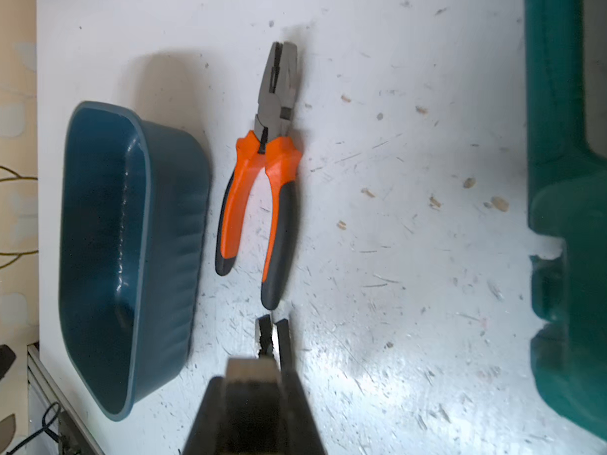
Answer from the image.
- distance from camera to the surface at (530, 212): 5 inches
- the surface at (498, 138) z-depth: 6 inches
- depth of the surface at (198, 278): 11 inches
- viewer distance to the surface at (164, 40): 11 inches
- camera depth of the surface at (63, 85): 16 inches
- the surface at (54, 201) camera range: 19 inches
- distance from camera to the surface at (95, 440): 18 inches
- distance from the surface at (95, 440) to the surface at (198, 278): 14 inches
